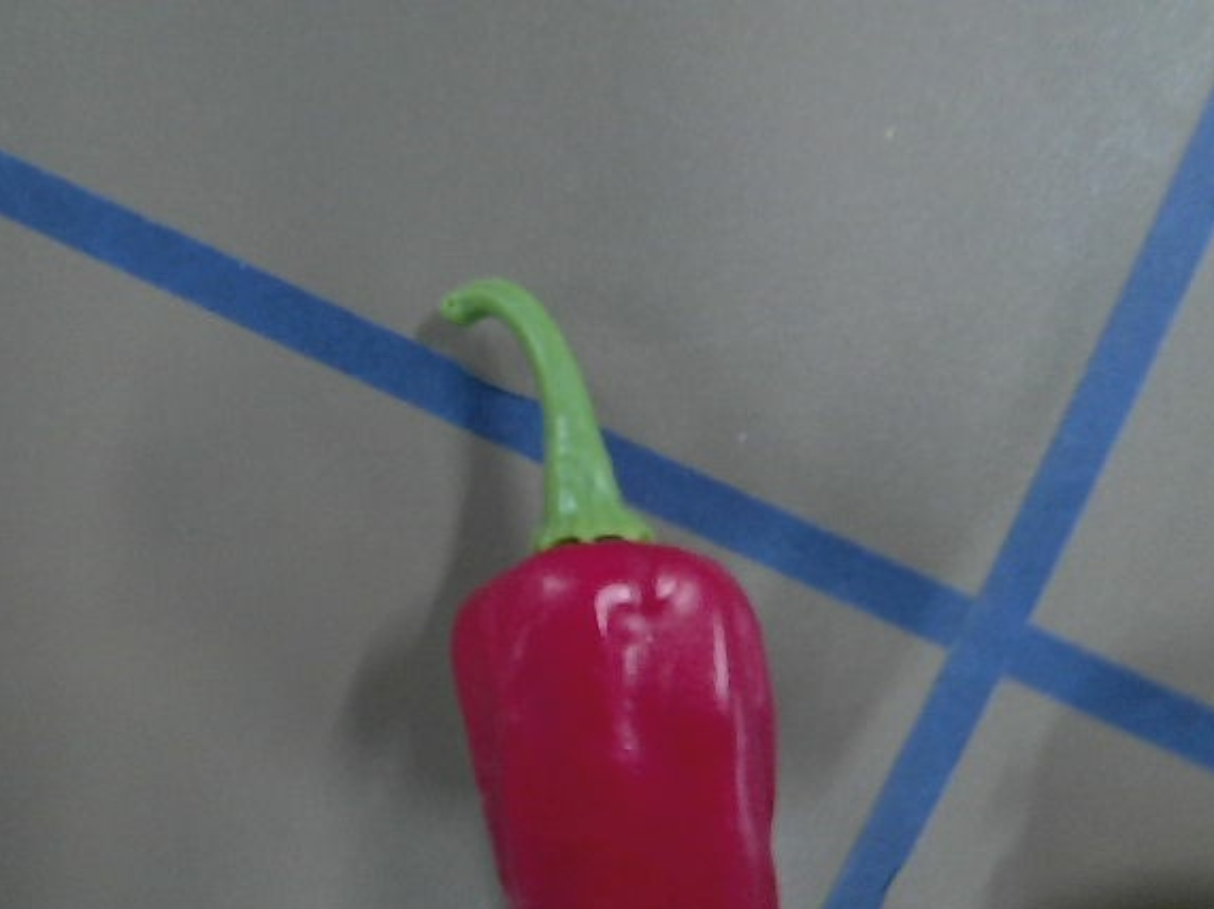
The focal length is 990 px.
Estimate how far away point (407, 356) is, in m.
0.202
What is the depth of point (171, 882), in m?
0.210
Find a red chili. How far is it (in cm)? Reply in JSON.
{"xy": [608, 660], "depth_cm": 13.4}
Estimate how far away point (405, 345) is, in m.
0.202
